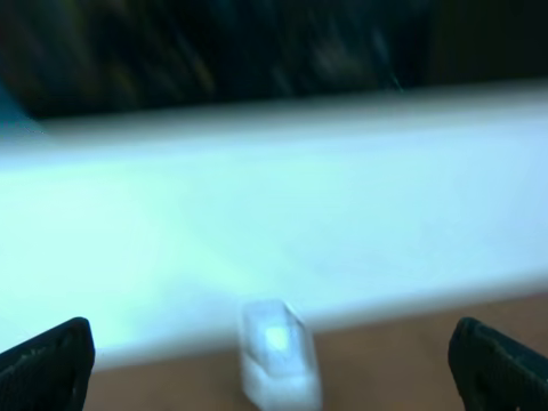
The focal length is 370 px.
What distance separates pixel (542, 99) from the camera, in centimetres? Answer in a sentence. In this image, the depth of pixel (542, 99) is roughly 55.0 cm.
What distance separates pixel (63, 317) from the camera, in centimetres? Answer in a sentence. In this image, the depth of pixel (63, 317) is roughly 55.4 cm.
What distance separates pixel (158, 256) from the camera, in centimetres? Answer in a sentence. In this image, the depth of pixel (158, 256) is roughly 53.2 cm.
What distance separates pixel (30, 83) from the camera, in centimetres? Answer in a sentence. In this image, the depth of pixel (30, 83) is roughly 42.3 cm.
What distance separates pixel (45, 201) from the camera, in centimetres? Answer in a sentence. In this image, the depth of pixel (45, 201) is roughly 45.9 cm.
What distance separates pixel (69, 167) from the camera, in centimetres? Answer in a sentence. In this image, the depth of pixel (69, 167) is roughly 44.6 cm.
